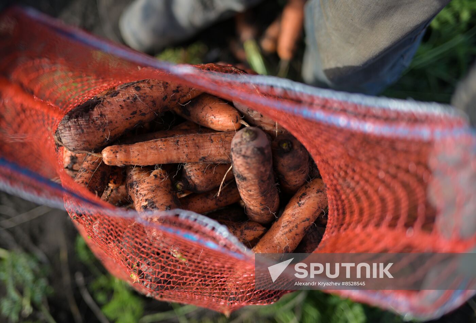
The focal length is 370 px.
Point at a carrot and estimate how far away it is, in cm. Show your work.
Location: (119, 112)
Endpoints: (56, 138), (196, 89)
Span in the image = sqrt((196 - 56)^2 + (138 - 89)^2) = 148 px
Actual span: about 17.1 cm
Depth = focal length * actual span / span in the image = 370 * 17.1 / 148 = 42.8 cm
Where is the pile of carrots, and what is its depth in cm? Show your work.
Location: (197, 161)
Endpoints: (64, 117), (325, 207)
Span in the image = sqrt((325 - 64)^2 + (207 - 117)^2) = 276 px
Actual span: about 32.5 cm
Depth = focal length * actual span / span in the image = 370 * 32.5 / 276 = 43.6 cm
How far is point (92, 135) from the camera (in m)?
0.43
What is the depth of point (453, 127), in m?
0.29
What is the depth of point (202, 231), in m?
0.35
